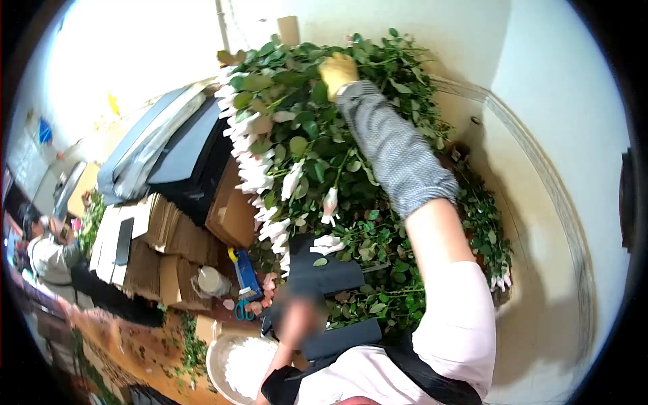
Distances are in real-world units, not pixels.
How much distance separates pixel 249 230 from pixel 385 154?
25.25 inches

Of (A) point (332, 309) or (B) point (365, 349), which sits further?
(A) point (332, 309)

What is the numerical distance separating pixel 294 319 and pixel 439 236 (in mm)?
518

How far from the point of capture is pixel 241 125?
444mm

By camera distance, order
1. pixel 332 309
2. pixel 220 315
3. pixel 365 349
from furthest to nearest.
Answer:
pixel 220 315
pixel 332 309
pixel 365 349

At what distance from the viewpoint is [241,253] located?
764 millimetres

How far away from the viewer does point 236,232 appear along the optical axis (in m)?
0.726

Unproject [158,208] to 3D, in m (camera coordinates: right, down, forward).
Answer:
(-0.507, 0.025, 0.505)

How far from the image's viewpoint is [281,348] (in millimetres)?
461

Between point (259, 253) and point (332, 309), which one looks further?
point (259, 253)

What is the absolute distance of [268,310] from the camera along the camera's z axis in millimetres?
638

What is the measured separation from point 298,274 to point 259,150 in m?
0.393

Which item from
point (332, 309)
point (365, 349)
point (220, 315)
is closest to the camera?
point (365, 349)

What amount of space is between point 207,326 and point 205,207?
107.0cm

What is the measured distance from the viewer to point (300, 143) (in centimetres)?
45.4

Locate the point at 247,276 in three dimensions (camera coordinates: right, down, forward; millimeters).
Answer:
(-274, 285, 708)

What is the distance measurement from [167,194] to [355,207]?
0.654 meters

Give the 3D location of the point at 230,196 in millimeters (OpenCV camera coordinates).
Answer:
(-322, -14, 699)

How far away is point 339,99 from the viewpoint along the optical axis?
0.375 m

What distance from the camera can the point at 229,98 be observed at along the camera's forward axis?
0.477 metres

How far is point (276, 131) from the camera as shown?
50.7 cm

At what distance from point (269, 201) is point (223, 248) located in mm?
425
